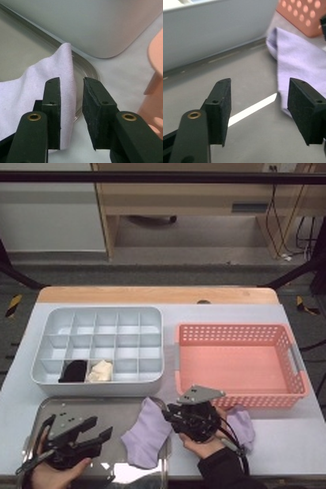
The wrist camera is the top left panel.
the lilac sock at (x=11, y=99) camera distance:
5.8 in
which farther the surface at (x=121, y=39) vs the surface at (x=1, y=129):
the surface at (x=121, y=39)
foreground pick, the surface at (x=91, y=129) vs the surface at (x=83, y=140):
the surface at (x=91, y=129)
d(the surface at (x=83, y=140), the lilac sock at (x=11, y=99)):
2.9 in
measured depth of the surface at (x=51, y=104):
2.9 in
